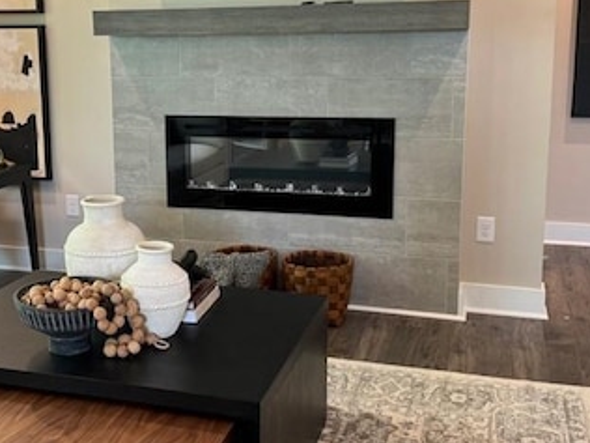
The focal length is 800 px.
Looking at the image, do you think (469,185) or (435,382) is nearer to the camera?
(435,382)

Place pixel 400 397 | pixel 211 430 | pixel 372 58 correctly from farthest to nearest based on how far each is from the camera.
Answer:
pixel 372 58 > pixel 400 397 > pixel 211 430

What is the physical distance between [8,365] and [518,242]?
99.6 inches

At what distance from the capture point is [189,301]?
2312 mm

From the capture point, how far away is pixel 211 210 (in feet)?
13.0

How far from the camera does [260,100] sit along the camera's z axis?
3.78m

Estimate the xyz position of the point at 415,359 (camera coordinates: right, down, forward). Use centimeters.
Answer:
(47, 54, 331)

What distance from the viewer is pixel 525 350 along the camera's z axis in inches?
136

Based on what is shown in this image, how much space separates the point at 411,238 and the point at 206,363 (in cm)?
186

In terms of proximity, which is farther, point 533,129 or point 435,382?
point 533,129

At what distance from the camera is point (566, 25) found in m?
4.79

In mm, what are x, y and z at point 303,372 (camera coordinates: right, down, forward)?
(19, 429, 2337)

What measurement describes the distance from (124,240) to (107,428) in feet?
1.87

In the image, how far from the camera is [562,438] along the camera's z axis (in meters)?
2.69

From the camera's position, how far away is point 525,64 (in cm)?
365

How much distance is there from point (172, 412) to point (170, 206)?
84.4 inches

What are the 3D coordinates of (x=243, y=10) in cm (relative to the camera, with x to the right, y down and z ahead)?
(-23, -94, 355)

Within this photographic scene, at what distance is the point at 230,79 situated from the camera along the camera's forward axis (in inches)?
149

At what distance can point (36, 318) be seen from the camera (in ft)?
6.64

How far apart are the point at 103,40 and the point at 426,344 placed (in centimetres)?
217

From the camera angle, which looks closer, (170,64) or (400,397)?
(400,397)

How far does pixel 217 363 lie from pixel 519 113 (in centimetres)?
218

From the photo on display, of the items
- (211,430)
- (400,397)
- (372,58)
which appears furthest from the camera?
(372,58)
